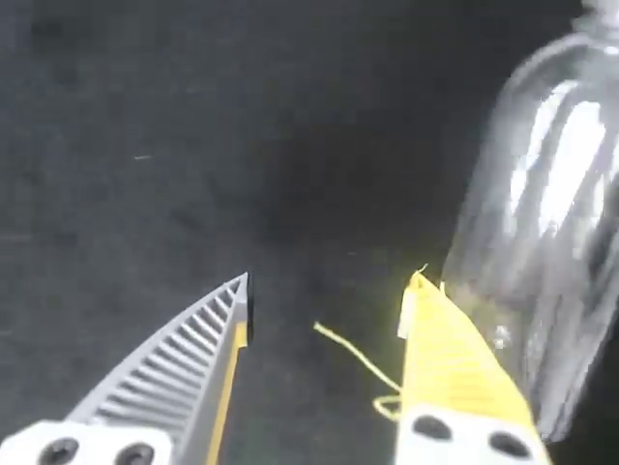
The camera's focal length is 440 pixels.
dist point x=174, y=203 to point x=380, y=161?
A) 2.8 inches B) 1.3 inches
A
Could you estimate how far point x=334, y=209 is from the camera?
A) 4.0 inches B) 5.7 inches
B
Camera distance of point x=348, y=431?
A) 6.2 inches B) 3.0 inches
A
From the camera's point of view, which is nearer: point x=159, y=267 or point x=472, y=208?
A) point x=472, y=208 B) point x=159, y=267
A
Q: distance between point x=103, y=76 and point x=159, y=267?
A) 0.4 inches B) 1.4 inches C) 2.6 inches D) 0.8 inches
C
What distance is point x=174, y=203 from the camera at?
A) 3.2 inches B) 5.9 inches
B
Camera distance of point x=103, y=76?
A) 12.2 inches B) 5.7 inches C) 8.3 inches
B
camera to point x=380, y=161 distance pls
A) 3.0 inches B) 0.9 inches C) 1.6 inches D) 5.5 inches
D
